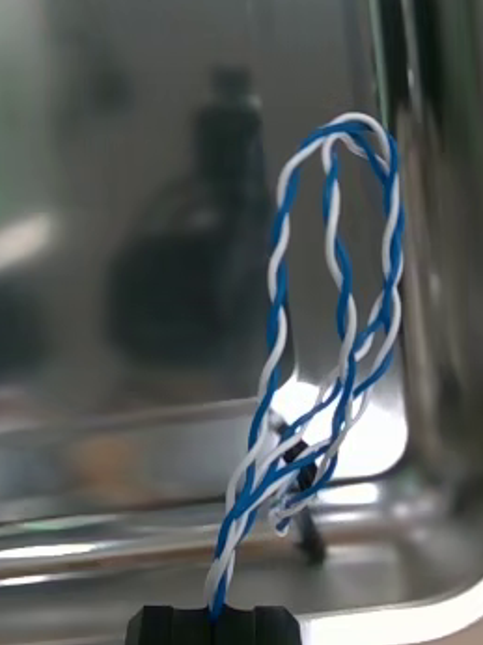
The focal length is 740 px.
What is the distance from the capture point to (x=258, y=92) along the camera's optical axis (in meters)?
0.181

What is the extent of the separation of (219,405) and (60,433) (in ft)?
0.145

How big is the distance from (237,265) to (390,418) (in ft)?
0.195

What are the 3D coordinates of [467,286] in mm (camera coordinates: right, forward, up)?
(55, 180, 9)

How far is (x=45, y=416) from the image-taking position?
0.202 metres

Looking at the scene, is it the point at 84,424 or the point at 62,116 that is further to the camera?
the point at 84,424

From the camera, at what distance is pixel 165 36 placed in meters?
0.176

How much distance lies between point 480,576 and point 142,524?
8.9 cm

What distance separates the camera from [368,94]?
18.1 centimetres

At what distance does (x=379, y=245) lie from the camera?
0.191 meters

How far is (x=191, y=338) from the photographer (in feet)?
0.645

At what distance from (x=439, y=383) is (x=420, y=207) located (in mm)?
46

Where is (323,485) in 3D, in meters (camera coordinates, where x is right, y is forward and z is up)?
(0.023, 0.208, -0.045)

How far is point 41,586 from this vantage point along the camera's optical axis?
0.206 m

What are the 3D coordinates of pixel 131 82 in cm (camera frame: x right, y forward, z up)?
(-2.7, 17.9, 6.0)

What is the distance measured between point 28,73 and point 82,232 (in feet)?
0.137

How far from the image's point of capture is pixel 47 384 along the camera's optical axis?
19.9cm

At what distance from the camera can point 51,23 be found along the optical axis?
17.5 centimetres

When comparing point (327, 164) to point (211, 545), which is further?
point (211, 545)

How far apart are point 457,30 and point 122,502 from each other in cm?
14.9

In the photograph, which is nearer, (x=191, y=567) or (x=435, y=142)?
(x=435, y=142)
